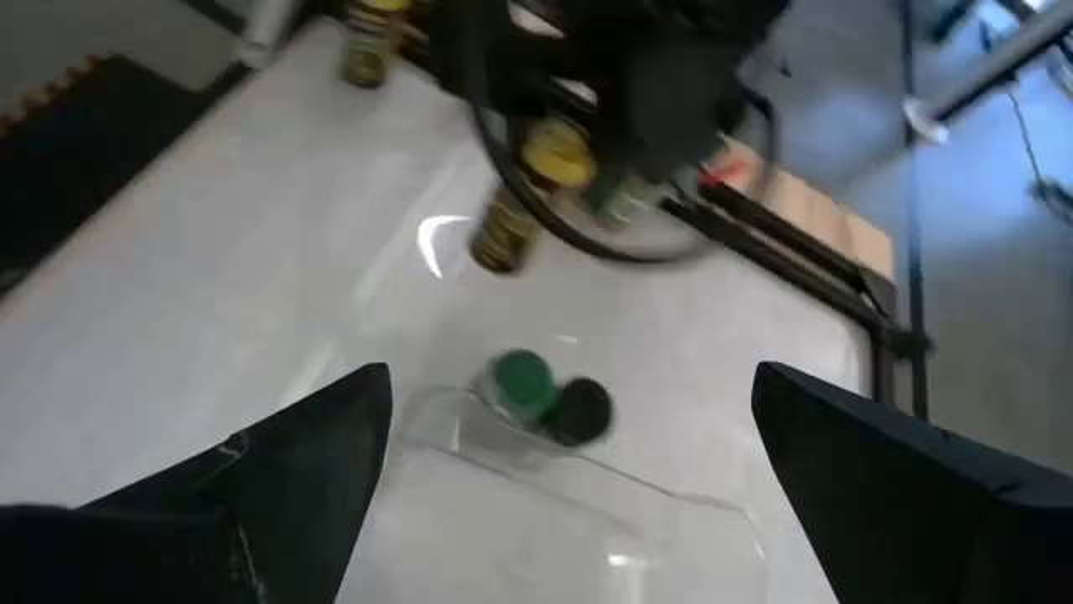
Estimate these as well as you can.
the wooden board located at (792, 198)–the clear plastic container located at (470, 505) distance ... 57 cm
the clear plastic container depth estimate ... 41 cm
